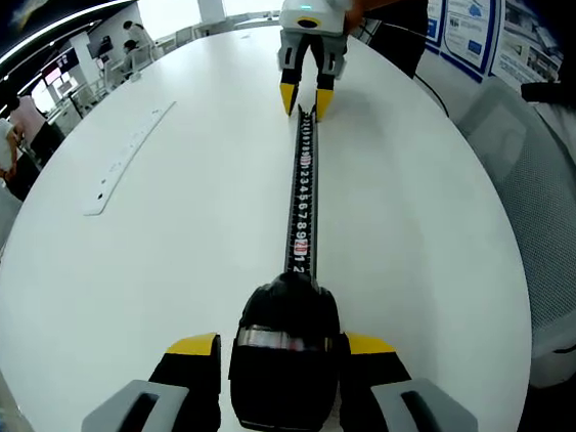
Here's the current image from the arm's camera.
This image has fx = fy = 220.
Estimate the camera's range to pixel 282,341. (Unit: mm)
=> 74 millimetres
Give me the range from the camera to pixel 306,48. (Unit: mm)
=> 238 millimetres
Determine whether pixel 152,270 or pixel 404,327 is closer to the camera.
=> pixel 404,327
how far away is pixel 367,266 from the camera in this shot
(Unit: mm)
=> 170 millimetres
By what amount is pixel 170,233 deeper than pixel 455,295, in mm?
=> 49 millimetres
